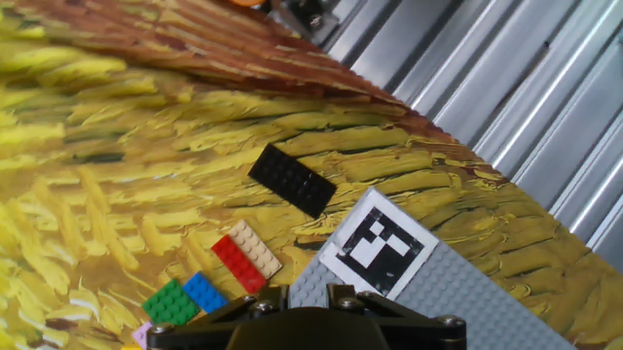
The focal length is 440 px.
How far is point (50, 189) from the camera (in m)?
0.339
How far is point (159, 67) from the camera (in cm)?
33.3
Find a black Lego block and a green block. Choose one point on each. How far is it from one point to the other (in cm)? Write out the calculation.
Black Lego block: at (277, 170), depth ~ 34.0 cm
Green block: at (169, 306), depth ~ 33.3 cm
Difference across the image ~ 13.1 cm
Depth difference = 34.0 - 33.3 = 0.7 cm
Distance = sqrt(difference across the image**2 + depth difference**2) = sqrt(13.1**2 + 0.7**2) = 13.1 cm
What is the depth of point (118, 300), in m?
0.336
